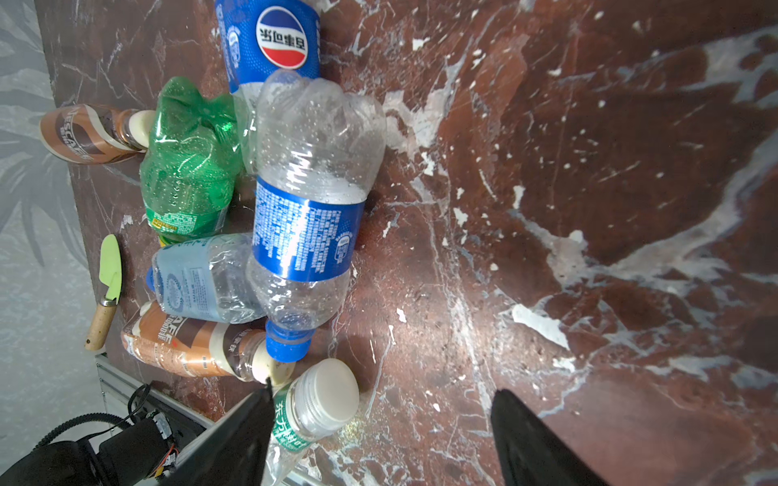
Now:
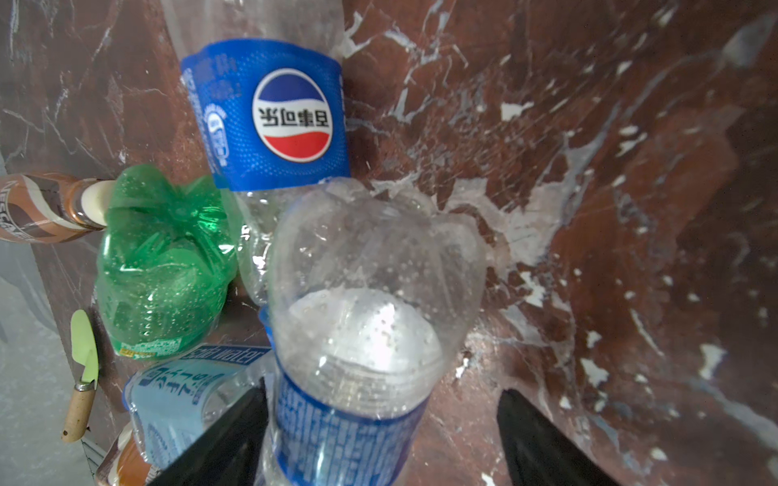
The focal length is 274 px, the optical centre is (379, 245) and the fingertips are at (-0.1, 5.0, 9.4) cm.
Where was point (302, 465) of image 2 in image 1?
[267, 244]
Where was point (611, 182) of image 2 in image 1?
[469, 86]
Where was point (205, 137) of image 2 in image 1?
[226, 51]
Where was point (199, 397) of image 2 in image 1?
[207, 241]
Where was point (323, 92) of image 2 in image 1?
[302, 26]
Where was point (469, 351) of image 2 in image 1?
[391, 215]
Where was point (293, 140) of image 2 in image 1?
[280, 53]
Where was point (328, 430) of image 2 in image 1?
[282, 210]
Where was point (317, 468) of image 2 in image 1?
[276, 243]
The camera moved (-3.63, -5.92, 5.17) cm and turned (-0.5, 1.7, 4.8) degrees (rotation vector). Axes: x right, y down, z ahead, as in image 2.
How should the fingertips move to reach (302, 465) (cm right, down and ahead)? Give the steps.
Match in image 1: (267, 244)
Lens distortion: small
Without the rotation = (267, 244) rotated by (0.5, -1.7, -4.8) degrees = (258, 251)
Shift in y = 251 − 465 = -214 px
Pixels from centre = 251 − 245 = 6 px
Depth = (focal length × move down − pixels from centre × move ahead) ÷ shift = (274 × (-5.92) − 6 × 5.17) ÷ (-214) = (-1622.08 − 31.02) ÷ (-214) = -1653.1 ÷ (-214) = 7.7 cm
Right of the camera ≈ -2.2 cm
Down from the camera ≈ 5.8 cm
From the fingertips = (right, down, depth) − fingertips = (-2.2, 5.8, 7.7) − (-0.1, 5.0, 9.4) = (-2.1, 0.8, -1.7) cm
Between the fingers? maybe
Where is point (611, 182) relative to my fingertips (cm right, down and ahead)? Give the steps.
Match in image 1: (469, 86)
Lens distortion: small
Without the rotation = (469, 86) rotated by (0.5, -1.7, -4.8) degrees = (447, 78)
Shift in x = 447 − 611 = -164 px
Pixels from centre = 447 − 379 = 68 px
Depth = (focal length × move right − pixels from centre × move ahead) ÷ shift = (274 × (-3.63) − 68 × 5.17) ÷ (-164) = (-994.62 − 351.56) ÷ (-164) = -1346.18 ÷ (-164) = 8.2 cm
Right of the camera = (x − centre x) × depth ÷ focal length = (611 − 379) × 8.2 ÷ 274 = 6.9 cm
Down from the camera = (y − centre y) × depth ÷ focal length = (182 − 245) × 8.2 ÷ 274 = -1.9 cm
From the fingertips = (right, down, depth) − fingertips = (6.9, -1.9, 8.2) − (-0.1, 5.0, 9.4) = (7.0, -6.9, -1.2) cm
Between the fingers? no
